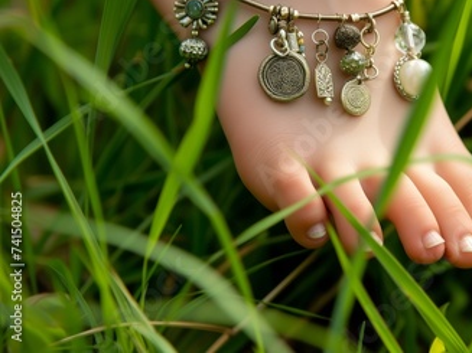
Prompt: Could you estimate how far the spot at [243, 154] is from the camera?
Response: ~392 millimetres

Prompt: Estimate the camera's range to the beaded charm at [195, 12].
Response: ~407 millimetres

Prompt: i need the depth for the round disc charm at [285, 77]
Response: ~400 millimetres

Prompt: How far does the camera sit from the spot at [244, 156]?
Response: ~392 millimetres

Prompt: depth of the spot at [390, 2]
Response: ~426 millimetres

